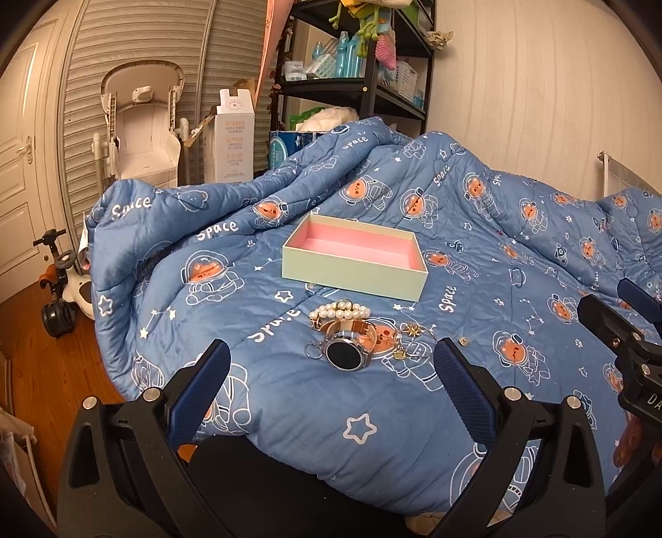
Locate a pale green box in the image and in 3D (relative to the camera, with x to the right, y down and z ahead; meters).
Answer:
(355, 271), at (0.033, 0.006, 0.334)

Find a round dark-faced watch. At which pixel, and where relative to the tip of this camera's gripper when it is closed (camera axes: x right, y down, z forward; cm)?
(346, 352), offset (1.5, 4.5, 9.8)

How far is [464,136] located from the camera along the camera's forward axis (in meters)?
1.213

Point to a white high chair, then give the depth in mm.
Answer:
[142, 132], 922 mm

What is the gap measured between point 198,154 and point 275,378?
4.785 feet

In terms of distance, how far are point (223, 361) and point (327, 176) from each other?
49.1 cm

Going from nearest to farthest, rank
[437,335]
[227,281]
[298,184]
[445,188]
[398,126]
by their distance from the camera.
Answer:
1. [437,335]
2. [227,281]
3. [298,184]
4. [445,188]
5. [398,126]

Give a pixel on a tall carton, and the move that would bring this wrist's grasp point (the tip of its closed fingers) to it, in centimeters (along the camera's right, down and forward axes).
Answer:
[233,137], offset (-26.6, -39.2, 46.8)

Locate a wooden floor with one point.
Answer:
(37, 355)

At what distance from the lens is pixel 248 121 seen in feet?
1.966

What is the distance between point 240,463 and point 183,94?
1.656 m

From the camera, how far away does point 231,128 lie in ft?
1.911

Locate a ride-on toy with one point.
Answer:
[62, 294]

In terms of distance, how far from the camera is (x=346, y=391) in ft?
0.657

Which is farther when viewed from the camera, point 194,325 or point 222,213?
point 222,213

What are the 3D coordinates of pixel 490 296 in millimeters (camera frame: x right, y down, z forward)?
(276, 50, 373)

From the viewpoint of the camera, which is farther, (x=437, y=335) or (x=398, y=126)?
(x=398, y=126)

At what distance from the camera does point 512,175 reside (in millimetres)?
614

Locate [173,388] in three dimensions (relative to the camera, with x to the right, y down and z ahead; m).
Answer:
(-0.053, 0.041, 0.067)

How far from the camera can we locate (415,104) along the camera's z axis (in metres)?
1.193

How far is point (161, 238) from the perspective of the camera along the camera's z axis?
30.6cm

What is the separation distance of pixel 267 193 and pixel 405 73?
3.453 feet

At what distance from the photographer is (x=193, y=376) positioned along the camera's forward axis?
2.94 inches
